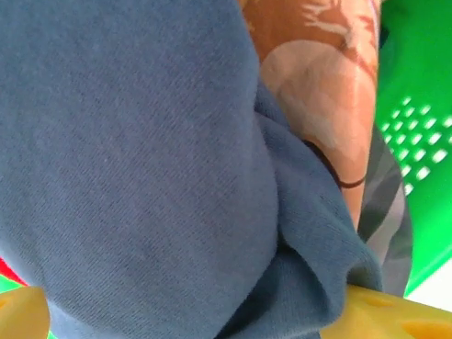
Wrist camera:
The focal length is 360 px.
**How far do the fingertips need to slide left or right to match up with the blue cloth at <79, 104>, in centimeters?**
Left 2.0 centimetres

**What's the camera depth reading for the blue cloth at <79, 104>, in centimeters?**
7.0 centimetres

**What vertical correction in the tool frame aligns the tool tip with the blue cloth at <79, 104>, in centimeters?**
Up 5.3 centimetres

